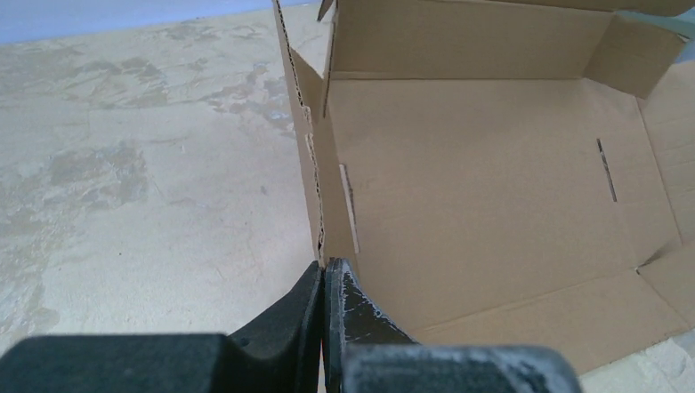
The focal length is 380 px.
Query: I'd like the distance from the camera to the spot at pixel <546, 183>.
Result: I'd estimate 301 millimeters.
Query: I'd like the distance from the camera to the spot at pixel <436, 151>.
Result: I'd estimate 279 millimeters.
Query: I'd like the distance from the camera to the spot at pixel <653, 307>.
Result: I'd estimate 299 millimeters.
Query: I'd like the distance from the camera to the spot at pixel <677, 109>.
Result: I'd estimate 346 millimeters.
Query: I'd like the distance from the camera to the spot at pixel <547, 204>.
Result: I'd estimate 298 millimeters.
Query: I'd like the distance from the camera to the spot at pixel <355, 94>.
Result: I'd estimate 271 millimeters.
